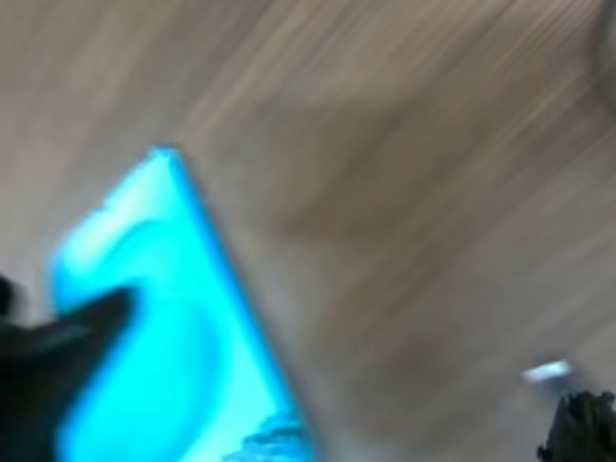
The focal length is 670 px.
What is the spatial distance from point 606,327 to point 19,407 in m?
0.253

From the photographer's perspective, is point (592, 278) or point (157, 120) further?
point (157, 120)

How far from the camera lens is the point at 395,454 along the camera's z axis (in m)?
0.363

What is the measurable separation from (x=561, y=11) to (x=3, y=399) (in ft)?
0.935

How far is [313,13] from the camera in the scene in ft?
1.200

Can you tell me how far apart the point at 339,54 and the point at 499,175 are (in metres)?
0.105

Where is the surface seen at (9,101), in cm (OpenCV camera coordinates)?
(-22.2, -9.5, 46.7)

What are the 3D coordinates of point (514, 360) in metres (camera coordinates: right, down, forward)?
(0.097, 0.061, 0.336)

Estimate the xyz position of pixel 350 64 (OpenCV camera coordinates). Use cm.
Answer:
(2.2, -9.0, 35.9)

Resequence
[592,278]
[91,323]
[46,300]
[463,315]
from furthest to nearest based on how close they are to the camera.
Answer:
1. [46,300]
2. [463,315]
3. [592,278]
4. [91,323]

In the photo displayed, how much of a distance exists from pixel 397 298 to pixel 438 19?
14.4cm

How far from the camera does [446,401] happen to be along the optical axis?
0.350m

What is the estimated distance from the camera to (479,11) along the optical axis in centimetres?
33.0

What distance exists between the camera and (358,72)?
0.358 meters

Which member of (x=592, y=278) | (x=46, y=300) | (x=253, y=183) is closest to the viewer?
(x=592, y=278)

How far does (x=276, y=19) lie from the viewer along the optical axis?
37.5 centimetres

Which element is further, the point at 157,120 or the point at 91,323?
the point at 157,120

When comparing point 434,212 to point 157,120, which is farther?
point 157,120

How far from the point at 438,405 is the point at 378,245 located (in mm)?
85

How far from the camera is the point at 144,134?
1.369 ft

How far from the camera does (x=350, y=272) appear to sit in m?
0.367

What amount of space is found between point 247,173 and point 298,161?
0.034 metres

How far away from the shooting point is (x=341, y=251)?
0.368 m
